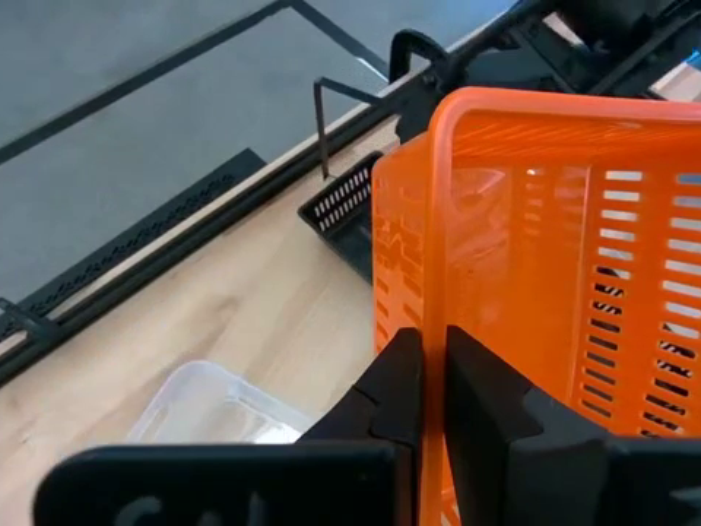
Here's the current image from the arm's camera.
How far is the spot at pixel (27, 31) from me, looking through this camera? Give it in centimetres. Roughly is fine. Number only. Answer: 211
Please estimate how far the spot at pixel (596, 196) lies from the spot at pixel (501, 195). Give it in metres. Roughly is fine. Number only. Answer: 0.04
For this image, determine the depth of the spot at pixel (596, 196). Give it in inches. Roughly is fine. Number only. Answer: 7
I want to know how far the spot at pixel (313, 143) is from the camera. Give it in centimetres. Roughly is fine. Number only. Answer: 61
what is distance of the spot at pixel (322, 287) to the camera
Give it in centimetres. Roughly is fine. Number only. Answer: 53
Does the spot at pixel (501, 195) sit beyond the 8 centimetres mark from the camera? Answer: yes
